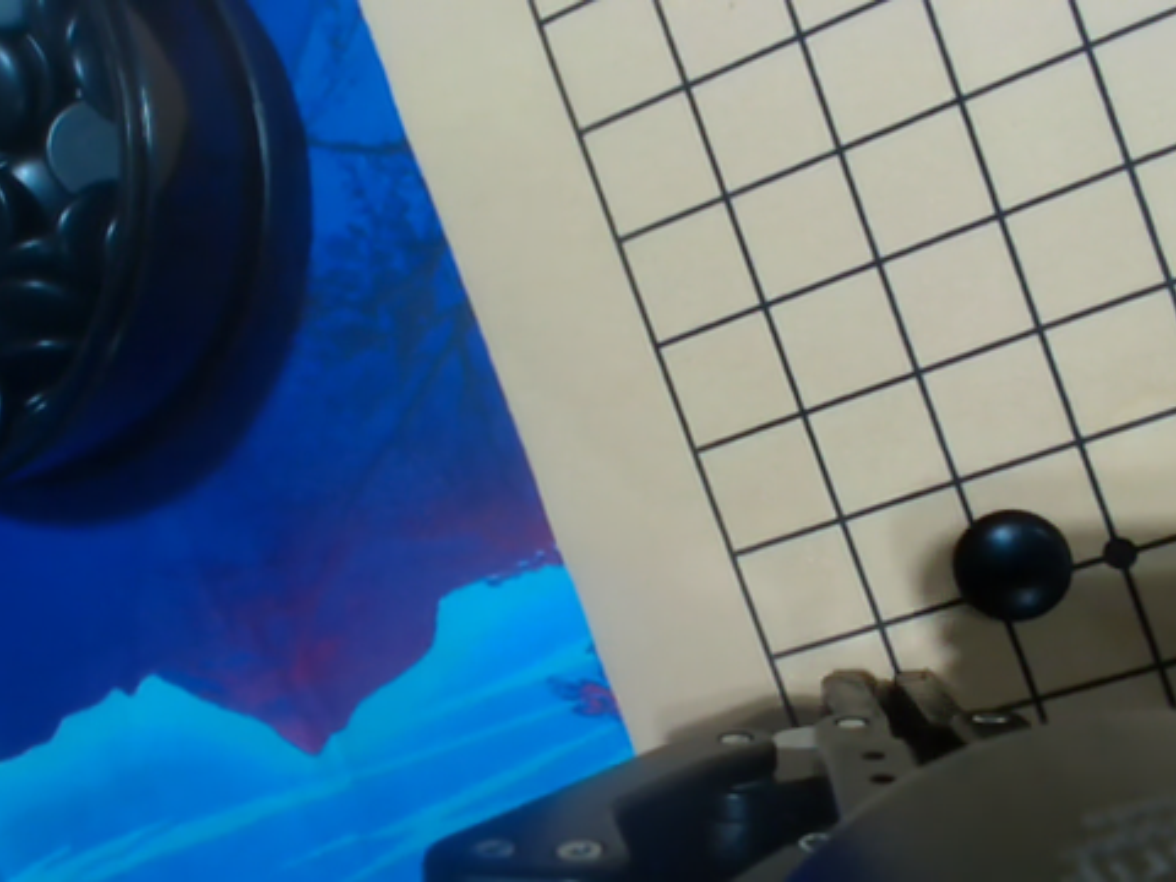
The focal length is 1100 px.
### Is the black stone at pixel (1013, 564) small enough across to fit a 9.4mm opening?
No

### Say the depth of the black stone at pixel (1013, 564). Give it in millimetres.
Around 213mm

